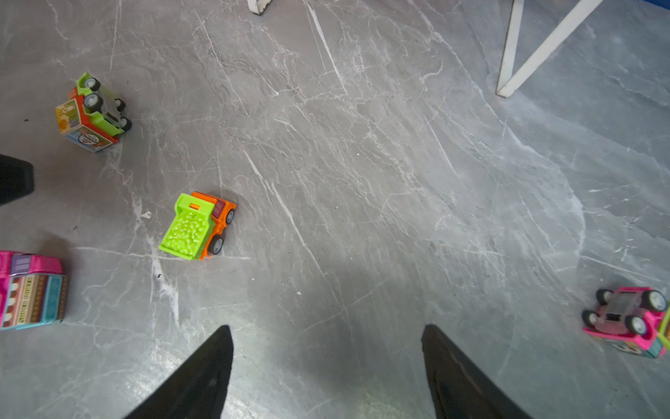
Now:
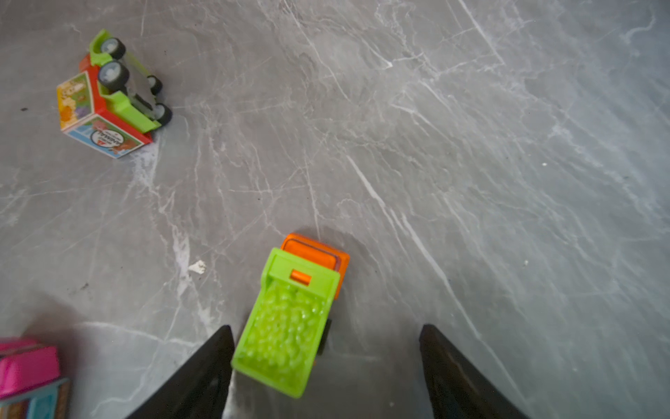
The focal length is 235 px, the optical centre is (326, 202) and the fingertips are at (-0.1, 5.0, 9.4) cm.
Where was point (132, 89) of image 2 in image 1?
[105, 110]
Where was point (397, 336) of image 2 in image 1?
[260, 246]
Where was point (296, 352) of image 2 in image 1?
[191, 242]
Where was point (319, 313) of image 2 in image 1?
[205, 225]
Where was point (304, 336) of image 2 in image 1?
[196, 235]
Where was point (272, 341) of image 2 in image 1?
[179, 237]
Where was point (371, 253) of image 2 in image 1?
[251, 204]
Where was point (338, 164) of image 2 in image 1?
[237, 155]
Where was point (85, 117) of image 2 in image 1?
[75, 127]
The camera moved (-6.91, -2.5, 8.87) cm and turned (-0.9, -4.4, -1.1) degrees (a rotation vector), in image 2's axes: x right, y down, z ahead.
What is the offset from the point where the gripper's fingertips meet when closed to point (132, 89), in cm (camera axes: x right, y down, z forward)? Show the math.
Match in image 1: (105, 110)
Lens distortion: small, but non-square pixels can throw off triangulation
Depth ≈ 11.8 cm
Right of the camera ≈ -9.8 cm
Down from the camera ≈ -5.3 cm
From the fingertips = (right, down, depth) − fingertips = (-9.8, -5.3, 11.8) − (-0.1, 5.0, 9.4) = (-9.7, -10.3, 2.4) cm
Between the fingers? no
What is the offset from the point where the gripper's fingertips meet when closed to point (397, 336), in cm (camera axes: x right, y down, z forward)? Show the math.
Match in image 1: (260, 246)
Lens distortion: small
With the camera's turn undone = (260, 246) rotated by (0.9, 4.4, 1.1) degrees = (278, 240)
Shift in x = 278 − 397 = -119 px
Pixels from centre = 278 − 326 = -48 px
Depth = (focal length × move right − pixels from centre × move ahead) / shift = (235 × (-6.91) − (-48) × 8.87) / (-119) = (-1623.85 − (-425.76)) / (-119) = -1198.09 / (-119) = 10.1 cm
Right of the camera ≈ 3.0 cm
Down from the camera ≈ 5.4 cm
From the fingertips = (right, down, depth) − fingertips = (3.0, 5.4, 10.1) − (-0.1, 5.0, 9.4) = (3.1, 0.4, 0.7) cm
Between the fingers? maybe
